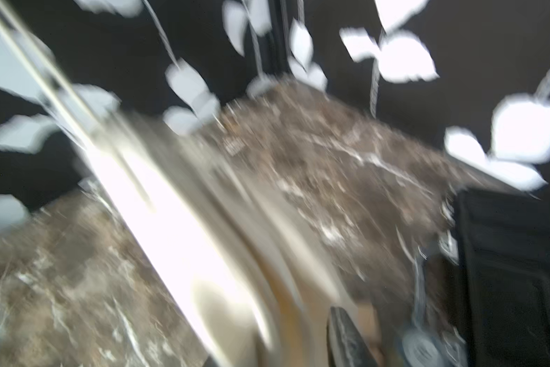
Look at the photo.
With respect to the gripper tips, the lateral displacement of the black case at (542, 270) is 11.3 inches right.
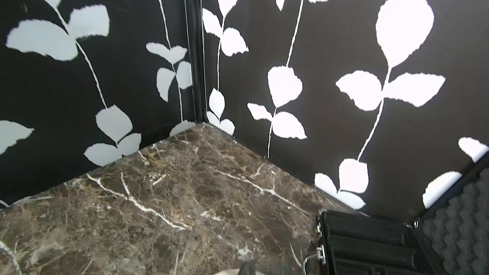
With respect to the gripper tips, the lateral displacement of the black case at (377, 251) is 8.8 inches right.
